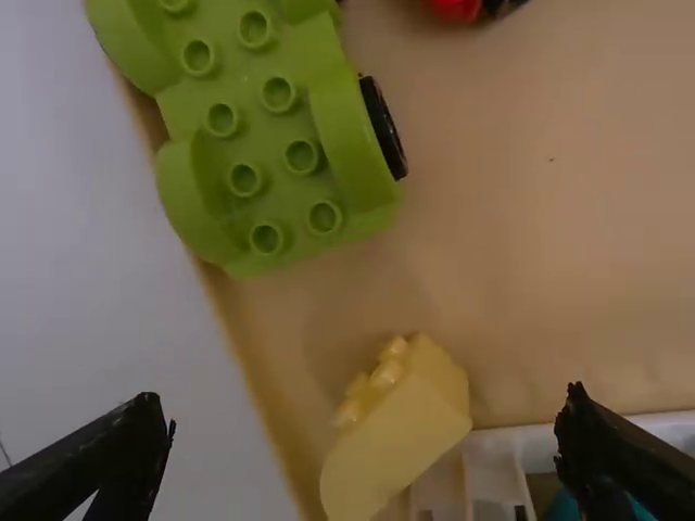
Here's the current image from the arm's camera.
Check whether the yellow block lies right of the TCP. Answer in JSON. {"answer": true}
How far ahead of the fingertips, in the direction they point, is the yellow block in millimetres? Answer in JSON. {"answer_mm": 13}
